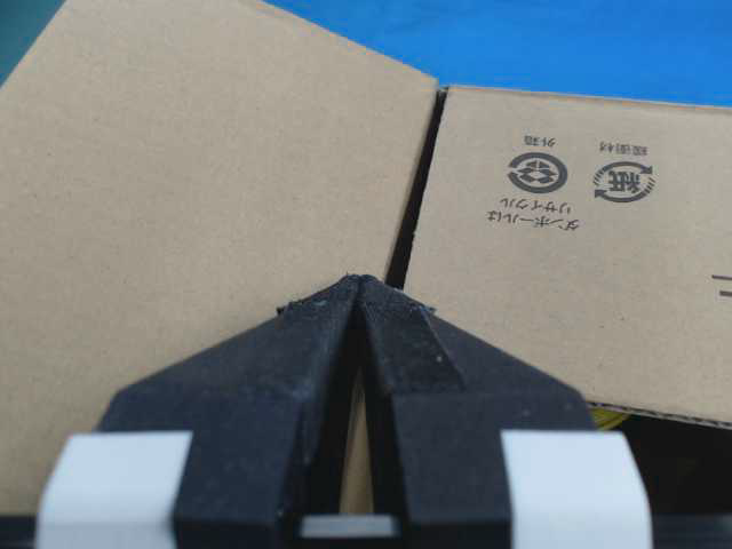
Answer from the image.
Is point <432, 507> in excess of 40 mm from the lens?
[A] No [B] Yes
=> [B]
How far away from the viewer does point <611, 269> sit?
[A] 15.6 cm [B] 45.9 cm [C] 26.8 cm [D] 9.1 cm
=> [A]
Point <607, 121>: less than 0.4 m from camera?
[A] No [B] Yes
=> [B]
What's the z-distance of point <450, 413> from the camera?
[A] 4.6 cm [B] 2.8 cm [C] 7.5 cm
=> [C]
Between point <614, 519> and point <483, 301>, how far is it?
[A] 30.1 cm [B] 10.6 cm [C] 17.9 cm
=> [B]
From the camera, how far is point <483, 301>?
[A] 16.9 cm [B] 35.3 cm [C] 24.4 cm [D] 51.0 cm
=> [A]
